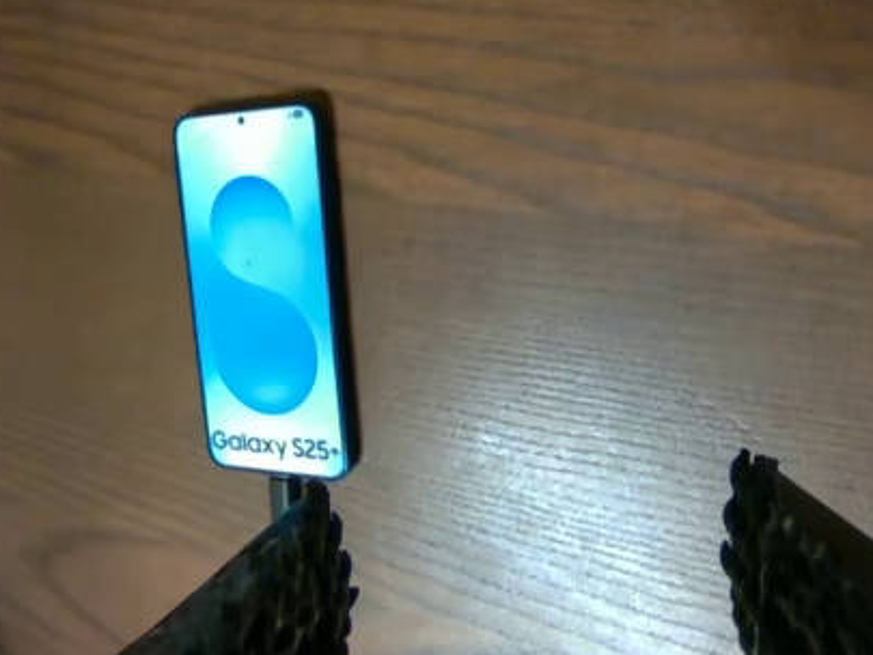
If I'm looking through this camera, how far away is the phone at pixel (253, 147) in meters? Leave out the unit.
0.285

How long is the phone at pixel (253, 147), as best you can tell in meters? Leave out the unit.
0.158

